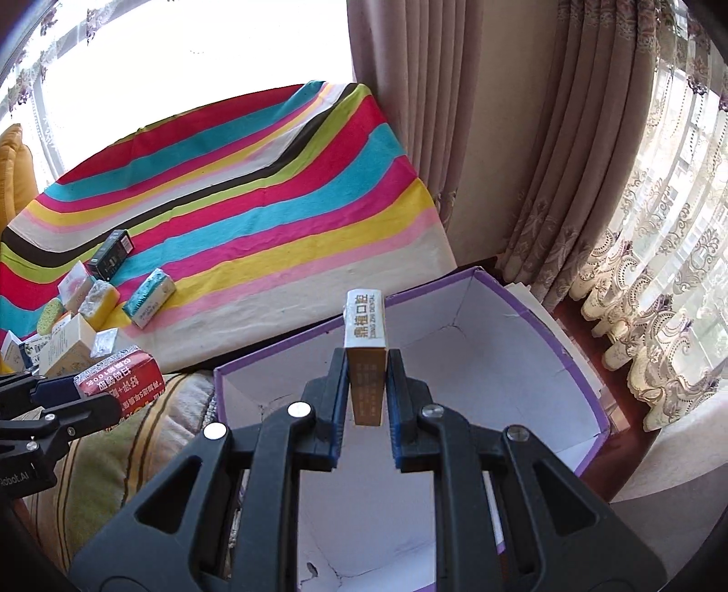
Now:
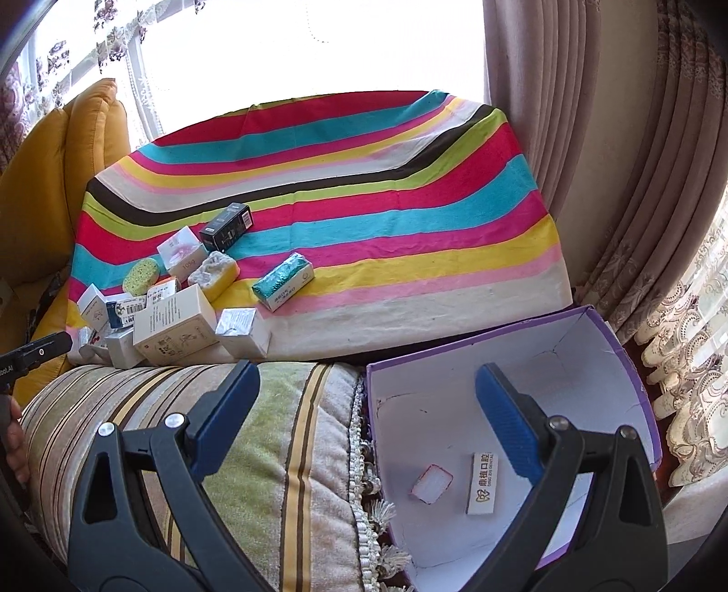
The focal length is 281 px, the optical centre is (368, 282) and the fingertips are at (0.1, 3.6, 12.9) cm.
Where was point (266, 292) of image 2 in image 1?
[131, 311]
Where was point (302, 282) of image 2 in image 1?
[164, 296]
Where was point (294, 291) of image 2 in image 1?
[158, 306]
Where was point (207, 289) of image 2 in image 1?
[90, 317]
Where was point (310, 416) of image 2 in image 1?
[154, 426]
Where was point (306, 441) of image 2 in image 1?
[146, 449]
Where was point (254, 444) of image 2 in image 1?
[104, 452]
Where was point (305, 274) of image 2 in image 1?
[165, 287]
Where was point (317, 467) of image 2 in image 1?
[153, 473]
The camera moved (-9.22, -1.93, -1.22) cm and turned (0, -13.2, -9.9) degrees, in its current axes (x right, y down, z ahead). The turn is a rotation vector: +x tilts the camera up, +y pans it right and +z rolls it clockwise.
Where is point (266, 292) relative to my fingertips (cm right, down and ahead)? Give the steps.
In image 1: (131, 311)
Lens distortion: too large to triangulate
Depth ~ 29.1 cm
Right of the camera ~ -11.1 cm
Down from the camera ~ 1.1 cm
Offset = (right, down, depth) - fingertips = (-11.1, 1.1, 29.1) - (0.1, 3.6, 12.9) = (-11.2, -2.5, 16.2) cm
If I closed now, would that point be between the fingertips? no
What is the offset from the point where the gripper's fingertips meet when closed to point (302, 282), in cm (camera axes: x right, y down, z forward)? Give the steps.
In image 1: (164, 296)
Lens distortion: too large to triangulate
Depth ~ 32.1 cm
Right of the camera ~ -7.7 cm
Down from the camera ~ -0.1 cm
Offset = (right, down, depth) - fingertips = (-7.7, -0.1, 32.1) - (0.1, 3.6, 12.9) = (-7.8, -3.7, 19.2) cm
If I closed now, would that point be between the fingertips? no
